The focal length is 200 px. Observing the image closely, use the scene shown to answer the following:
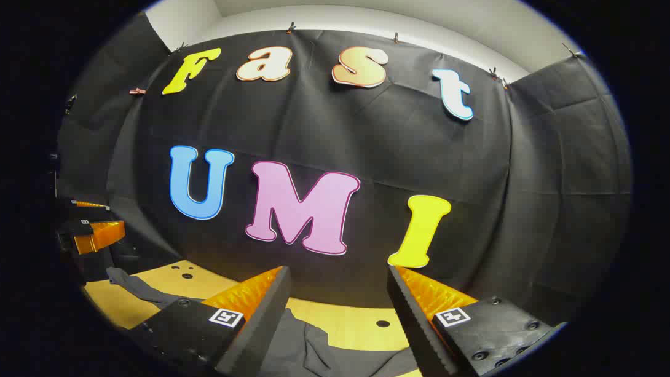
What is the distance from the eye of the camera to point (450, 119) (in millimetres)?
633

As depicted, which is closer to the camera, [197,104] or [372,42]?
[197,104]

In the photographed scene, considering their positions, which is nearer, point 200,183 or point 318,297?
point 200,183

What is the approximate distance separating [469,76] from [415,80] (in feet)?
1.19

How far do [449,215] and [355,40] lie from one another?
0.95 meters

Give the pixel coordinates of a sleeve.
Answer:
(135, 287)

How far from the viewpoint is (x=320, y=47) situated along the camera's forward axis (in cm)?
66.7

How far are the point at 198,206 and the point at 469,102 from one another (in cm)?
121.5

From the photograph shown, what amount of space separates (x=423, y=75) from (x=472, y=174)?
511 mm

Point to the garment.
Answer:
(304, 351)

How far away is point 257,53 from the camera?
0.64 m

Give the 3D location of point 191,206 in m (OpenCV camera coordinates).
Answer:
(-0.542, 0.083, 0.598)

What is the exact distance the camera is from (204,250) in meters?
0.66

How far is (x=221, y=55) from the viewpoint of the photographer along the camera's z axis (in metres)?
0.59

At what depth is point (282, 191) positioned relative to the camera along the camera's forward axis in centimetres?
61.6

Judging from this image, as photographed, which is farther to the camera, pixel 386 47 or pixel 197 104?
pixel 386 47

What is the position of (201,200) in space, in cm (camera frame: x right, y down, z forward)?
(-49.3, 5.2, 60.6)

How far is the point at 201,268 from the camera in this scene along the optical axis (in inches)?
28.73

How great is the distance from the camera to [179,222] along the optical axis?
633 millimetres
